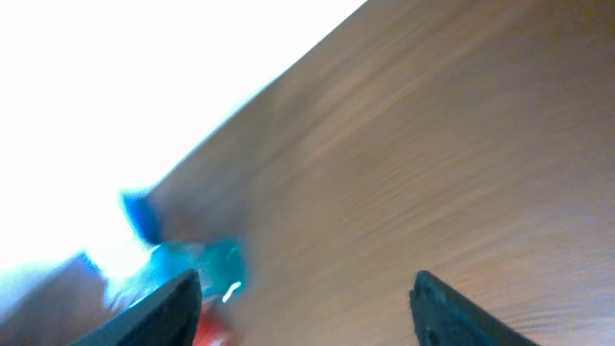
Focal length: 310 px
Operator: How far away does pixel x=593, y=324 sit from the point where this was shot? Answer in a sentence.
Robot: Along the camera's viewing axis, pixel x=593, y=324 is 10.2 in out.
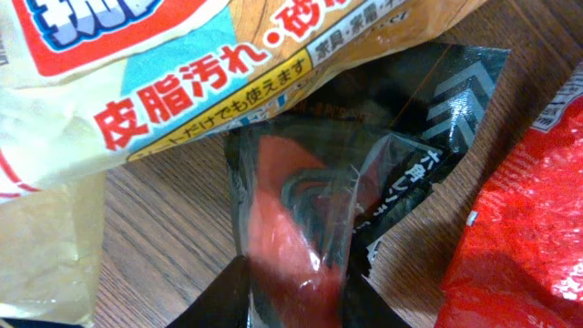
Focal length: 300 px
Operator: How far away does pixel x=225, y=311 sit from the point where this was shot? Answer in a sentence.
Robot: Along the camera's viewing axis, pixel x=225, y=311 is 2.5 in out.
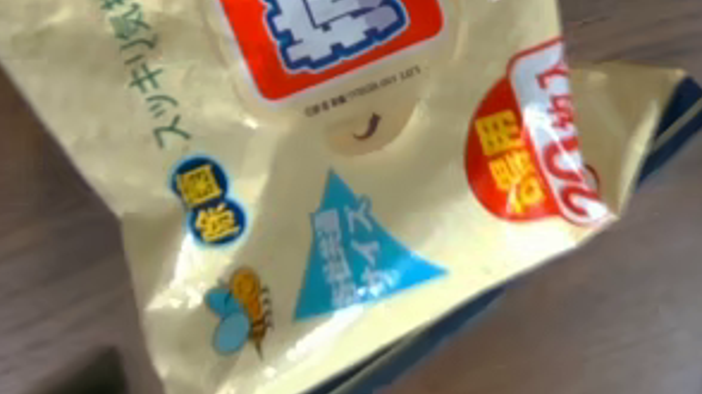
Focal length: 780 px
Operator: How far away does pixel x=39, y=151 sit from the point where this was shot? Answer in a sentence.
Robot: Along the camera's viewing axis, pixel x=39, y=151 is 7.6 in out.
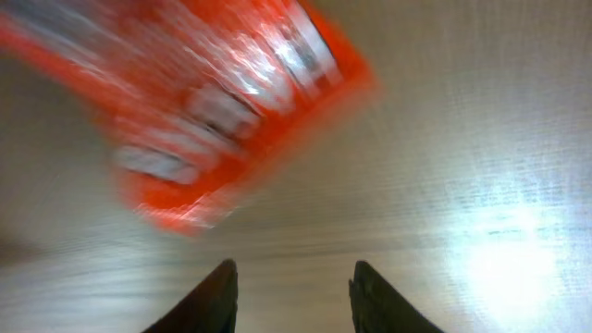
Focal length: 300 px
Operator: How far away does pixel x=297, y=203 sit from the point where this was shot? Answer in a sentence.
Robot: Along the camera's viewing axis, pixel x=297, y=203 is 5.8 in out.
